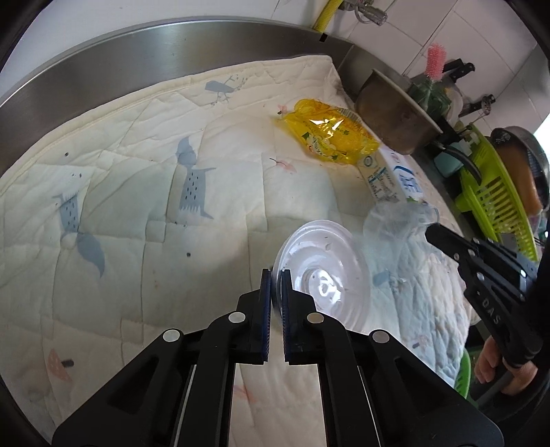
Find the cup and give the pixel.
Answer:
(392, 227)

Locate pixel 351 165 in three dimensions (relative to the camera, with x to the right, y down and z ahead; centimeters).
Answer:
(9.5, -7.3, 25.3)

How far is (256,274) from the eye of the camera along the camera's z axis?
0.15m

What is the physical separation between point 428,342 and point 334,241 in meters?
0.18

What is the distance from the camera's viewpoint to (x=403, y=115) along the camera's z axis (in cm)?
27.4

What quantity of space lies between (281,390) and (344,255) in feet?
0.40

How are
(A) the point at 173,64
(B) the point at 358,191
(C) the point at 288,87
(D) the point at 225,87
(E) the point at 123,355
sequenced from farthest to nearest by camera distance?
(C) the point at 288,87 → (B) the point at 358,191 → (D) the point at 225,87 → (A) the point at 173,64 → (E) the point at 123,355

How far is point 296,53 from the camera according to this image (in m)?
0.25

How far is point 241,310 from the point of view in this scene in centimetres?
9.0

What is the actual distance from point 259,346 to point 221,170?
0.15 meters

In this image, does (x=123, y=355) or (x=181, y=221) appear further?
(x=181, y=221)

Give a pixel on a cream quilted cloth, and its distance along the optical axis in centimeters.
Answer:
[138,172], 14.6 centimeters

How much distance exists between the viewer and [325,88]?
34.0cm

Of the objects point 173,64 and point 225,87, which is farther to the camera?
point 225,87

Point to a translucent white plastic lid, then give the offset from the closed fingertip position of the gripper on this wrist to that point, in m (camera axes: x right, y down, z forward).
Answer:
[323,275], offset (0.037, 0.007, 0.030)

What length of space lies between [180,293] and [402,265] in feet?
0.72

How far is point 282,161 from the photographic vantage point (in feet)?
0.69

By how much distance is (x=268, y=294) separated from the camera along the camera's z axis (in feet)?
0.33

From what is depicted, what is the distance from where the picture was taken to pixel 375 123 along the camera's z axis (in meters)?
0.32

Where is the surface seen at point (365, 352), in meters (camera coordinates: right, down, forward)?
(0.034, 0.049, 0.064)
